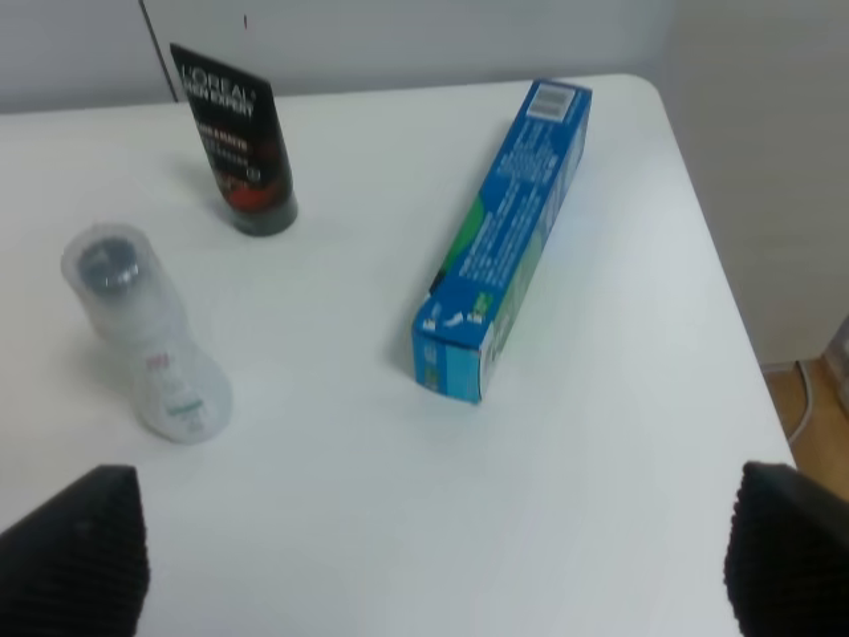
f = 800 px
### How long is the grey cap at its longest point?
Approximately 5.2 centimetres

